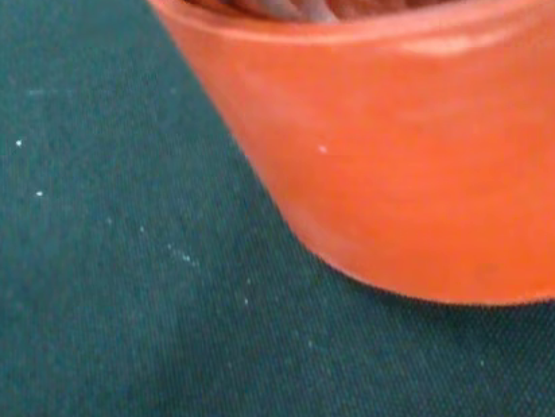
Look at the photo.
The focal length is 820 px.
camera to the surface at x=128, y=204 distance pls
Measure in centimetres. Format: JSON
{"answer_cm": 15.6}
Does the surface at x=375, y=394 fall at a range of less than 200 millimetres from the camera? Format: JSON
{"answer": true}
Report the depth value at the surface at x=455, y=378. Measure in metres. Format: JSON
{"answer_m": 0.115}
